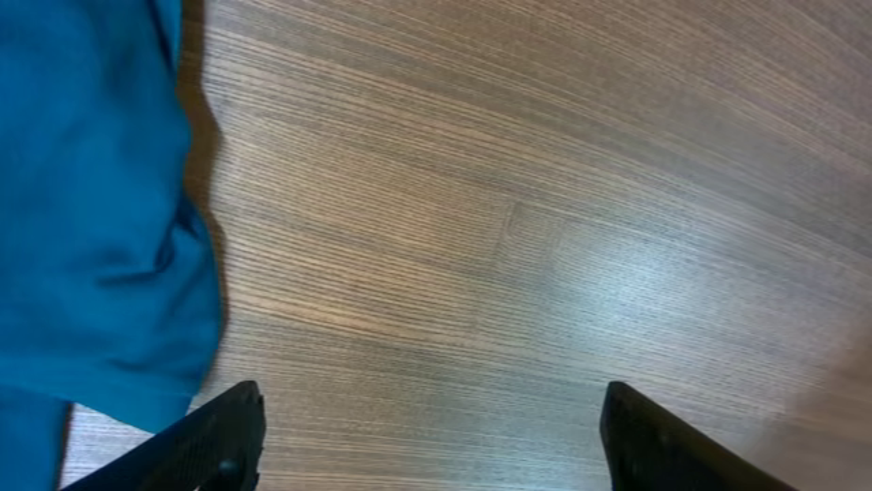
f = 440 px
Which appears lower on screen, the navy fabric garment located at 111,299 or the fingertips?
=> The fingertips are lower in the camera image.
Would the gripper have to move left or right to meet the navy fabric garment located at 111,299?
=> The navy fabric garment located at 111,299? left.
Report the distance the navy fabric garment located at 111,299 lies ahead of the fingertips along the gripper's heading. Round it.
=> 9 cm in the pointing direction.
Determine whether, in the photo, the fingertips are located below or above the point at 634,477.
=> In the photo, the fingertips are above the point at 634,477.
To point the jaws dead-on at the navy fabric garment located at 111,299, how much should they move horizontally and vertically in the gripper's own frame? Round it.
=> Go 14 cm to the left and 3 cm down.
